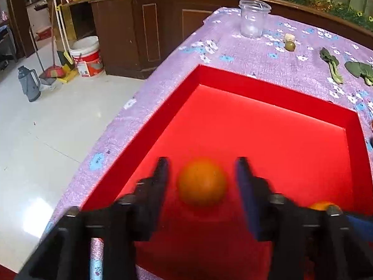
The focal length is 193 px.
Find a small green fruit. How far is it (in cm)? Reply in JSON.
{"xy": [290, 45], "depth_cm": 38.8}
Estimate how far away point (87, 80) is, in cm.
158.3
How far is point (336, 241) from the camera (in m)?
0.045
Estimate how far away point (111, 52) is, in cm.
146.9
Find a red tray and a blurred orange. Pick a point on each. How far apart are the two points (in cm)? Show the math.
Red tray: at (357, 139), depth ≈ 18.1 cm
Blurred orange: at (202, 182), depth ≈ 13.5 cm
Gap across the image ≈ 19.3 cm
Depth gap = 18.1 − 13.5 = 4.6 cm
Total distance = √(gap across the image² + depth gap²) = √(19.3² + 4.6²) = 19.8 cm
